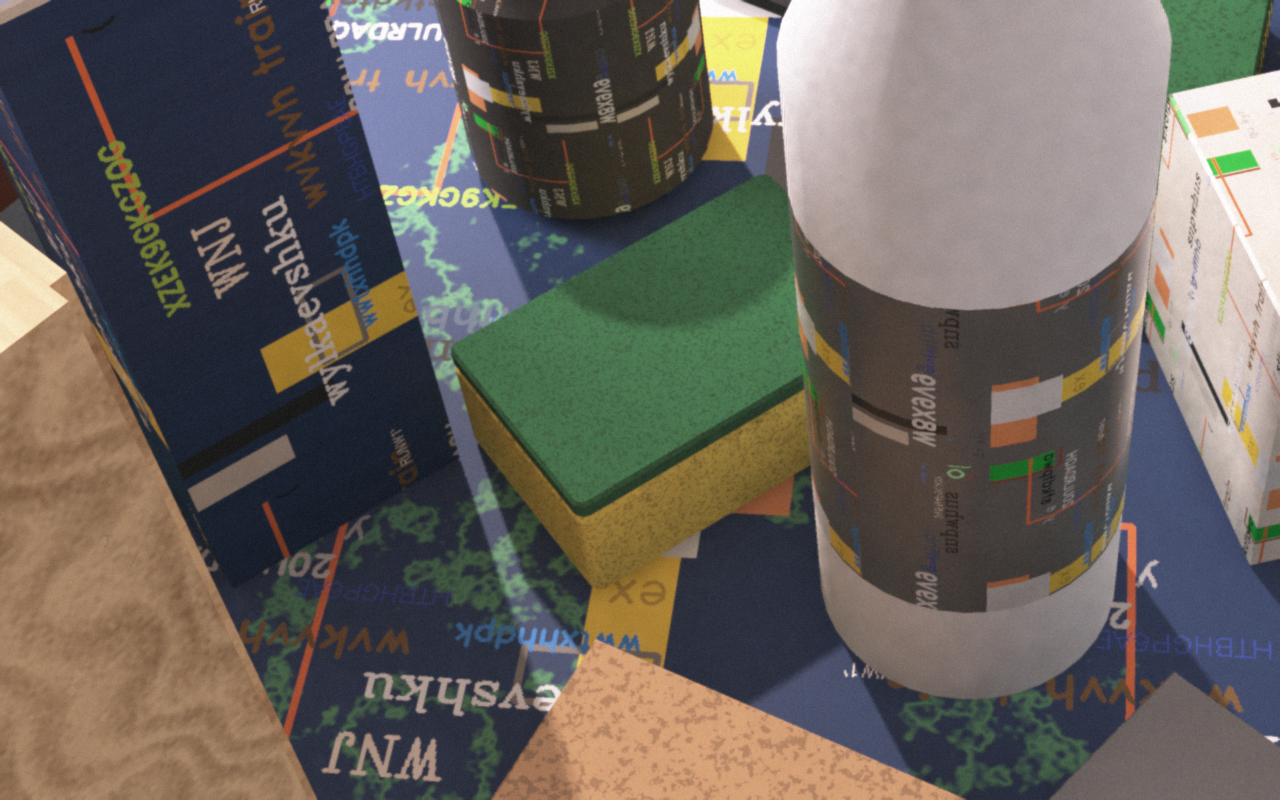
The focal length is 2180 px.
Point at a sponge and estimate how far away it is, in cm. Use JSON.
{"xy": [650, 385], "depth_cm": 56.9}
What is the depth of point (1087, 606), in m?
0.534
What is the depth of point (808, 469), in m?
0.596
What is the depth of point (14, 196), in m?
0.638
